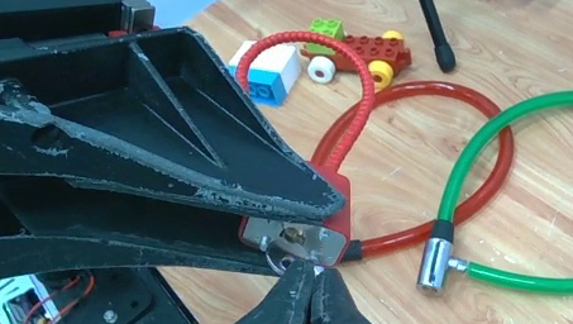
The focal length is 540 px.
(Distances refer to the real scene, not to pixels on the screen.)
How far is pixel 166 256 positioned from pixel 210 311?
0.30 meters

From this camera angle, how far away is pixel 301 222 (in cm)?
15.9

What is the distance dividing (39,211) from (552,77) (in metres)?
0.48

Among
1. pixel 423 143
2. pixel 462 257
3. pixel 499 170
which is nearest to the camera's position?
pixel 462 257

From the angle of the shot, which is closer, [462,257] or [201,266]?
[201,266]

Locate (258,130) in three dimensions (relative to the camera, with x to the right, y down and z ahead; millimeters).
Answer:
(-8, -9, 174)

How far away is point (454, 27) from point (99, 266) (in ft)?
1.69

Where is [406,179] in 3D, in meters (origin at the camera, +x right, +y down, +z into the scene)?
(0.108, 0.016, 0.476)

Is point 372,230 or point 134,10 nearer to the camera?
point 134,10

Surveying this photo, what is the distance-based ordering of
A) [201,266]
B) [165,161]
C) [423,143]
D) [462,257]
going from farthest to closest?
[423,143] → [462,257] → [201,266] → [165,161]

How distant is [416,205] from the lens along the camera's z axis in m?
0.46

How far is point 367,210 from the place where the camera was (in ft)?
1.53

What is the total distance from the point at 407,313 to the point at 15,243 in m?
0.31

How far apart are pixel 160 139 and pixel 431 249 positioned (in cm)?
28.8

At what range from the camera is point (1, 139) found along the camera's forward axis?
136 millimetres

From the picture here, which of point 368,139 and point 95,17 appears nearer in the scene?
point 95,17

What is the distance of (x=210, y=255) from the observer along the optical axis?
0.17 meters

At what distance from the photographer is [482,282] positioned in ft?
1.29

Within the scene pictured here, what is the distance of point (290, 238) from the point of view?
16.4cm

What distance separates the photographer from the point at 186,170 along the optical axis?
0.493ft

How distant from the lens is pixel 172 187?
0.493ft

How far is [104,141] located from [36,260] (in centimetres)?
4.8

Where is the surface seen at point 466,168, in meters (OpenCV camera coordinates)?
(0.150, 0.006, 0.442)
